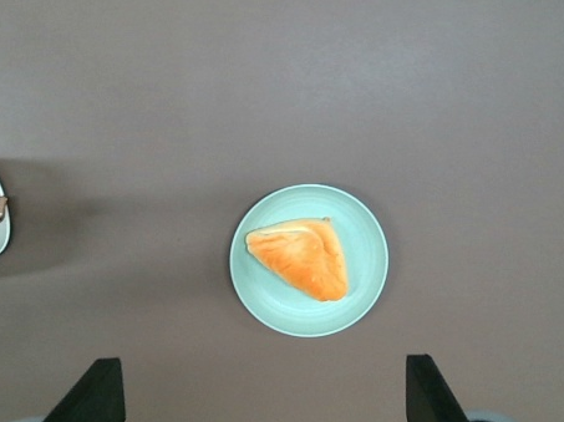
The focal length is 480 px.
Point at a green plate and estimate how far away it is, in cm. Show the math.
Position in the image: (284, 308)
Edges: (230, 260), (387, 260)
Size in pixels = 387 - 230 = 157 px
Physical size ≈ 20.0 cm
Distance from the camera = focal length · physical size / size in pixels = 480 · 20.0 / 157 = 61.1 cm
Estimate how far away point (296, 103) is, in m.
0.60
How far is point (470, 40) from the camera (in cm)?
59.6
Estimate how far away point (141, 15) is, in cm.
58.3
